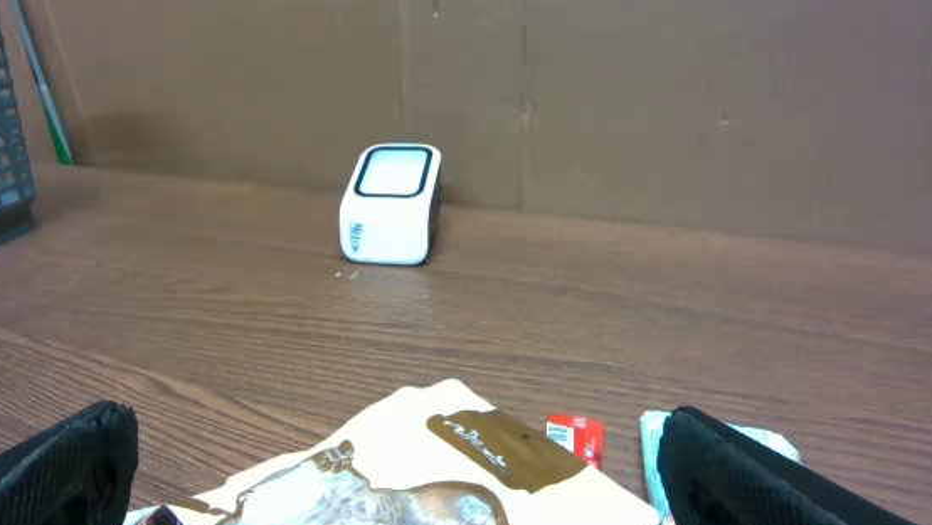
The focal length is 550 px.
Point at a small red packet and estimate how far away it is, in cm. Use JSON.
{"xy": [576, 433], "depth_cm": 32.7}
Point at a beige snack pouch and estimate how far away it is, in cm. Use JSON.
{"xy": [433, 466], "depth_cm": 28.4}
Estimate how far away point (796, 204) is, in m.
0.517
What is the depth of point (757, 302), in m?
0.445
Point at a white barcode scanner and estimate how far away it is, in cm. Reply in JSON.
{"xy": [389, 214], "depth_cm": 52.6}
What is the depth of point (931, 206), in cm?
47.2
